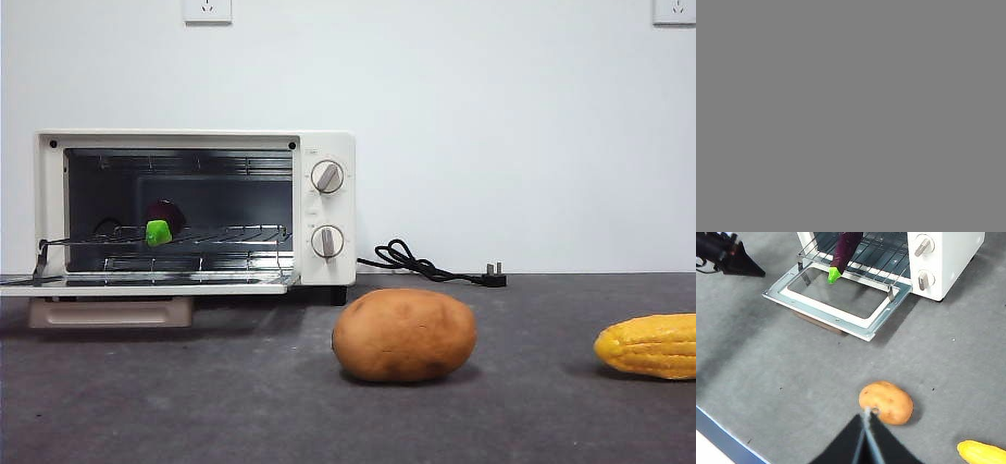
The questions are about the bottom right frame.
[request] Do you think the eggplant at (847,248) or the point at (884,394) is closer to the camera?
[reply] The point at (884,394), I think.
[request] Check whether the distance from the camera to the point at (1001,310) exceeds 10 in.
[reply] yep
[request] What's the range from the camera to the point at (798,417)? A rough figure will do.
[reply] Depth: 58 cm.
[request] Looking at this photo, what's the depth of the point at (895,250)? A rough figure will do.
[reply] About 76 cm from the camera.
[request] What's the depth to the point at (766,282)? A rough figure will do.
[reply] I'd estimate 83 cm.
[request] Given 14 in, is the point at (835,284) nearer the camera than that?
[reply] nope
